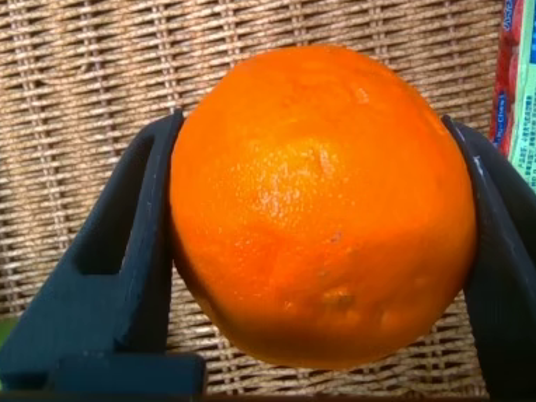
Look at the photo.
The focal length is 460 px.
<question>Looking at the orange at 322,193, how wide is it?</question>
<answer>Probably around 5.7 cm.</answer>
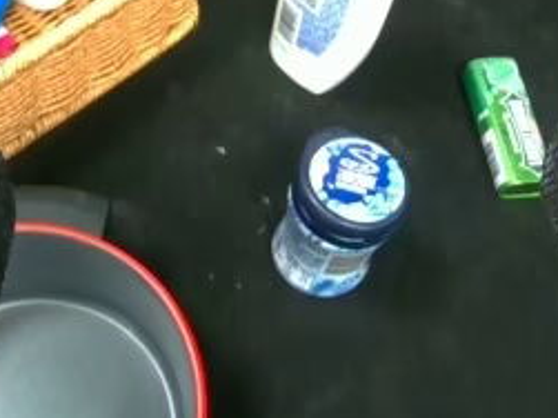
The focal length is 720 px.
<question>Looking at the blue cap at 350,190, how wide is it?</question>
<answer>Probably around 4.5 cm.</answer>
